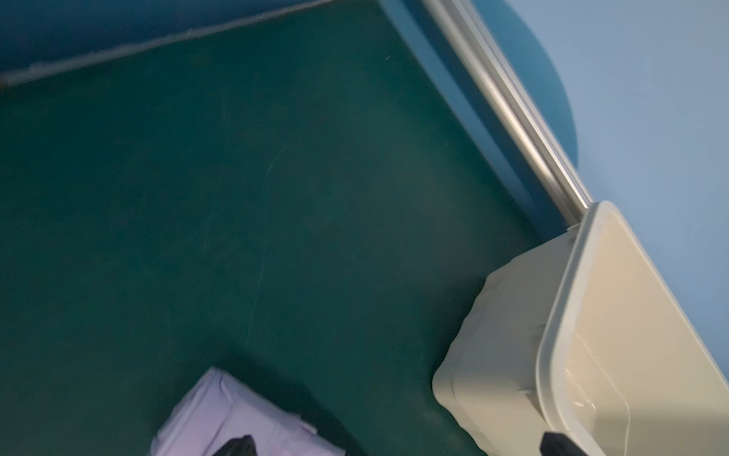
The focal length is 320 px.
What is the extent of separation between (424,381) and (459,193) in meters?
0.205

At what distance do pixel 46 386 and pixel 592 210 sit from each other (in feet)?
1.206

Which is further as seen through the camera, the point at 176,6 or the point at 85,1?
the point at 176,6

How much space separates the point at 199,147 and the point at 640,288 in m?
0.382

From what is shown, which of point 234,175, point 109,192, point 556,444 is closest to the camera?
point 556,444

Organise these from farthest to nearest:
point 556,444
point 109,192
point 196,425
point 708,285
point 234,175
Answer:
point 708,285
point 234,175
point 109,192
point 196,425
point 556,444

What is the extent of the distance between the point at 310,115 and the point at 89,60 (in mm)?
150

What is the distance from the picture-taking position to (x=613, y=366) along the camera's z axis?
322mm

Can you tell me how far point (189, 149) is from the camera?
0.254 meters

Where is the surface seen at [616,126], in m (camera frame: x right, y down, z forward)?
(0.276, -0.103, 0.334)

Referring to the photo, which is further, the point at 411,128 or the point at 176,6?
the point at 411,128

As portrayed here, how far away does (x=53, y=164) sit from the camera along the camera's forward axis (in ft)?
0.708

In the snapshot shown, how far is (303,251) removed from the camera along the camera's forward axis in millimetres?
269

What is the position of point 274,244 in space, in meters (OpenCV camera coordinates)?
(-0.069, 0.014, 0.260)

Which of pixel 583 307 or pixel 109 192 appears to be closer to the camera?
pixel 109 192

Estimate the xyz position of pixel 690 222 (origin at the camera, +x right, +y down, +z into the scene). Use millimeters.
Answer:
(365, -6, 326)

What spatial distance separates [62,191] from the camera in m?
0.213

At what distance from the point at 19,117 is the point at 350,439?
285mm

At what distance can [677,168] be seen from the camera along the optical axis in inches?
12.35

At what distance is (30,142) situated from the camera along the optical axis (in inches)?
8.44

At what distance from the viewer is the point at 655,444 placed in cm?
29.4

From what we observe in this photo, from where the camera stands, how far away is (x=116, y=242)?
0.216 m

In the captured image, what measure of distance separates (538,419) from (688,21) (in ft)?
1.115
